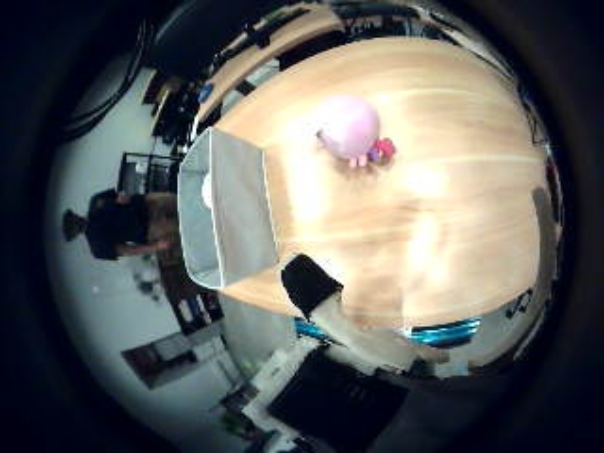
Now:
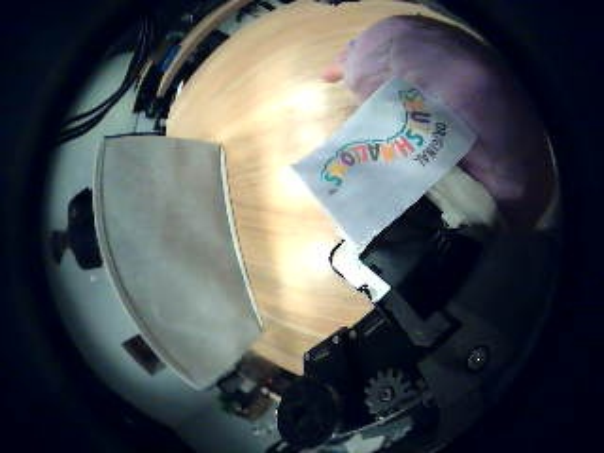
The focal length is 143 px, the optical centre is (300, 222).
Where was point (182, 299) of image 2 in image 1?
[240, 204]
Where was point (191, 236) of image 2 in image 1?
[249, 180]
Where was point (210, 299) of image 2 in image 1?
[252, 213]
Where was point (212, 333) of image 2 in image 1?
[248, 234]
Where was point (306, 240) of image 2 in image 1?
[303, 177]
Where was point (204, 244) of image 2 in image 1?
[254, 186]
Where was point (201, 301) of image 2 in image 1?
[248, 211]
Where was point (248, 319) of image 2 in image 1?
[269, 241]
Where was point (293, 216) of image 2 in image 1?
[297, 169]
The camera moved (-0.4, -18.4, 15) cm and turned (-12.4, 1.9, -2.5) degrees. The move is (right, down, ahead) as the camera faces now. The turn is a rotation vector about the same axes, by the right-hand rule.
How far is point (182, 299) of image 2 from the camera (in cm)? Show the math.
In image 1: (240, 204)
Lens distortion: too large to triangulate
Estimated depth ≈ 11.2 cm
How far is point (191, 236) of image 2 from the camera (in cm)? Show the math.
In image 1: (249, 180)
Lens distortion: too large to triangulate
Estimated depth ≈ 13.1 cm
